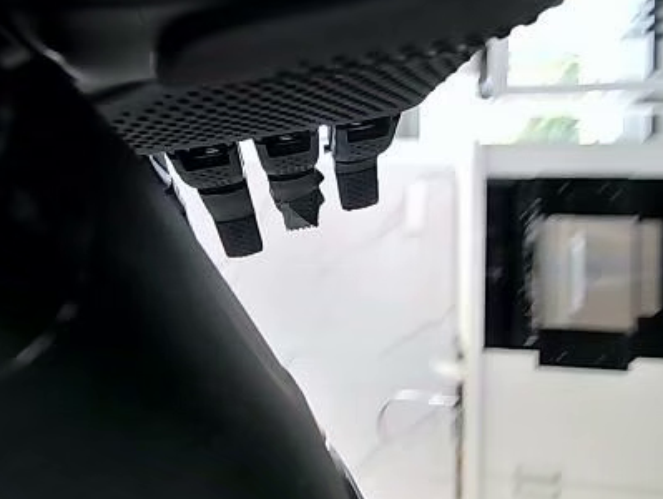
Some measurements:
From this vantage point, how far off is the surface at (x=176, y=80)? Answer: 6.8 centimeters
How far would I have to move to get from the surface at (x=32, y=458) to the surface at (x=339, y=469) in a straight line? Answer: 4.8 centimeters
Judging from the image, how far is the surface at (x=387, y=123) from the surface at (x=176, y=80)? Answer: 6.9 centimeters
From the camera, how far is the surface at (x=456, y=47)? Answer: 7.3 centimeters
